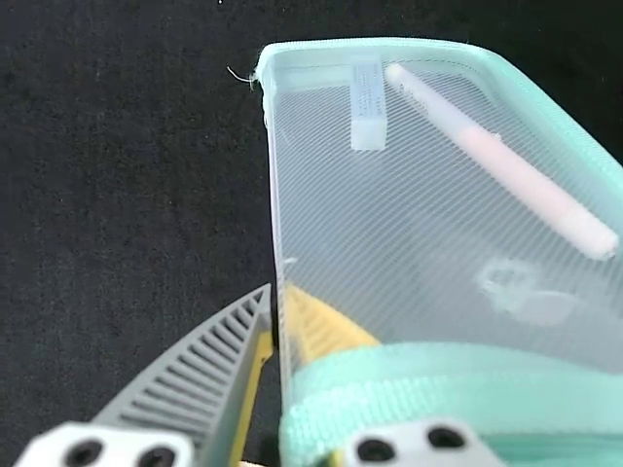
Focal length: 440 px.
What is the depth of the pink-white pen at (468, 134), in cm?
20.0
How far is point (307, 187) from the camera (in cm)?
21.3
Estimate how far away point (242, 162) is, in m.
0.260
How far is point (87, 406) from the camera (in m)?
0.276
